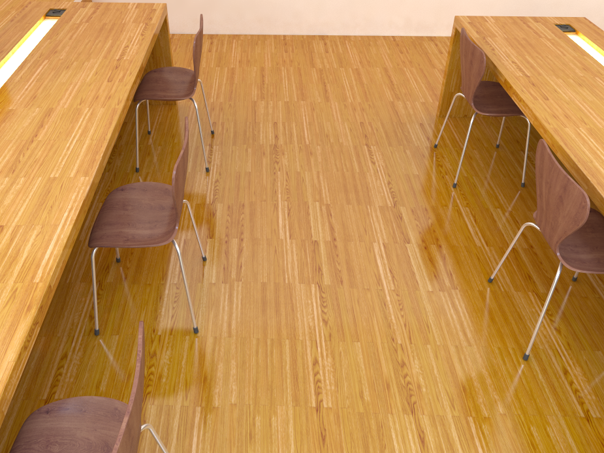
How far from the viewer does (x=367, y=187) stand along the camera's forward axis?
2954 mm

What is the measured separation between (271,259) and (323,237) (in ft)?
0.92

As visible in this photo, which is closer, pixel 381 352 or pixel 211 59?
pixel 381 352

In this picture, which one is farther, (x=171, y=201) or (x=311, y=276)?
(x=311, y=276)

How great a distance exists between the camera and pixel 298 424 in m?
1.85

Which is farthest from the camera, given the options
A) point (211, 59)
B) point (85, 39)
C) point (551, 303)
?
point (211, 59)

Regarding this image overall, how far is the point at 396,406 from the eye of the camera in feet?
6.26

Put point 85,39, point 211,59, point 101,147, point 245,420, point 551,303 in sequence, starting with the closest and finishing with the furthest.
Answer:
1. point 245,420
2. point 101,147
3. point 551,303
4. point 85,39
5. point 211,59

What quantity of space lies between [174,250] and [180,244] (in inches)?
2.0

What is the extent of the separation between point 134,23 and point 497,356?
2.38 m

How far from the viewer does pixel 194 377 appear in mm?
1980

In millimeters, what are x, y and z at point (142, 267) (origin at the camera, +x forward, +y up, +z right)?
(2420, -171, -666)

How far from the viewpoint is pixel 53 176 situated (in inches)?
72.9

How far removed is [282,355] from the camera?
2.07 meters

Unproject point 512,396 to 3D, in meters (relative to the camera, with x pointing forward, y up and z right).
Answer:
(1.96, -0.58, 0.71)

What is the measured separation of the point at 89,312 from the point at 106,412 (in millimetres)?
868

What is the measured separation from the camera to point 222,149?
10.5 ft

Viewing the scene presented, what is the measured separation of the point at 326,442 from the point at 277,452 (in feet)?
0.51

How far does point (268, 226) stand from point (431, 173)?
0.98 m

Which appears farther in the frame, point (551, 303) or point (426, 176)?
point (426, 176)

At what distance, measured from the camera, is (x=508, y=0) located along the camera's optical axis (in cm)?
464

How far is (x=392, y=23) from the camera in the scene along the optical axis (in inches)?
185

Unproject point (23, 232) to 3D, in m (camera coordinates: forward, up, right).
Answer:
(1.62, -0.02, -0.78)
